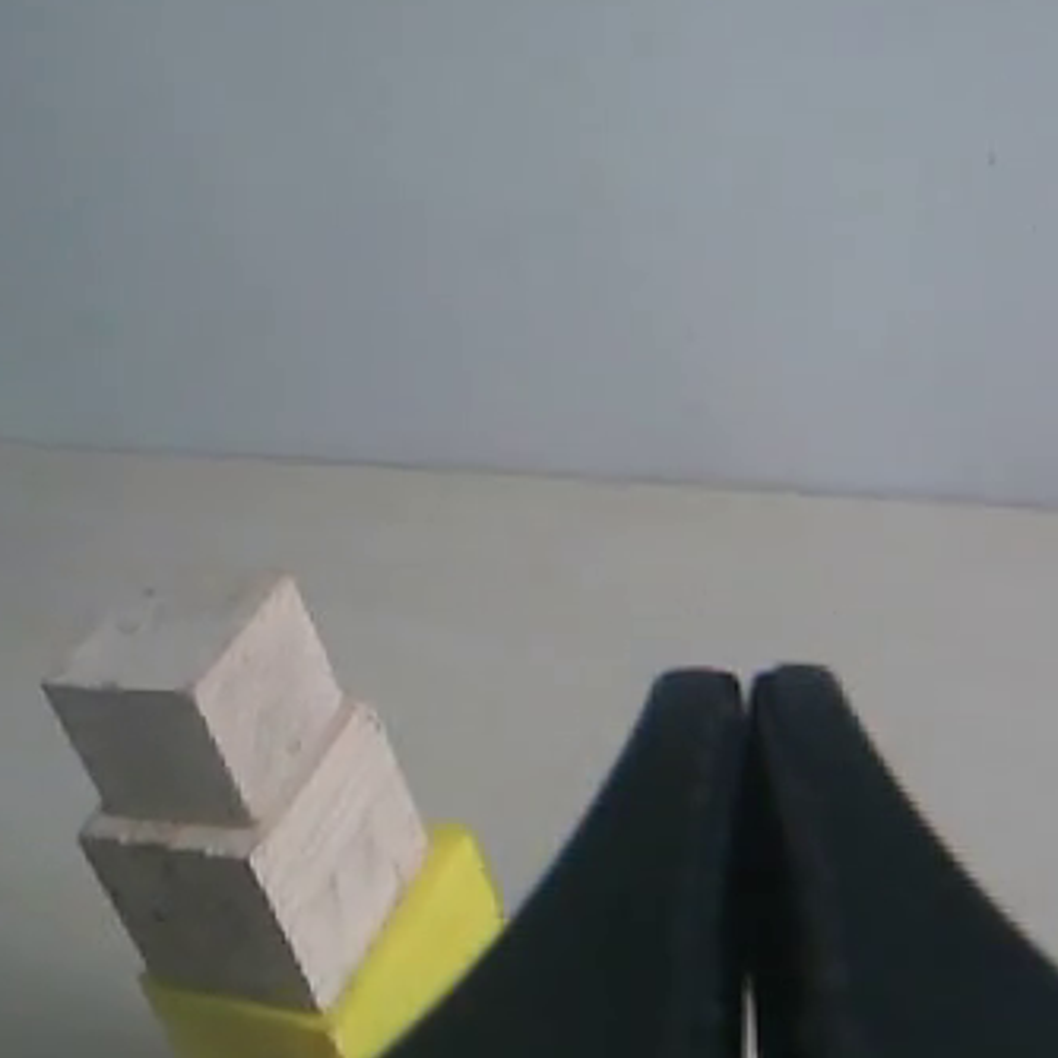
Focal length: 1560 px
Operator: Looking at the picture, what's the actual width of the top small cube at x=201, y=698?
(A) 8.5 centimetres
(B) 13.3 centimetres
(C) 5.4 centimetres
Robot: (C) 5.4 centimetres
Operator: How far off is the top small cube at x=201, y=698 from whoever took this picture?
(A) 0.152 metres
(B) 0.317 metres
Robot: (B) 0.317 metres
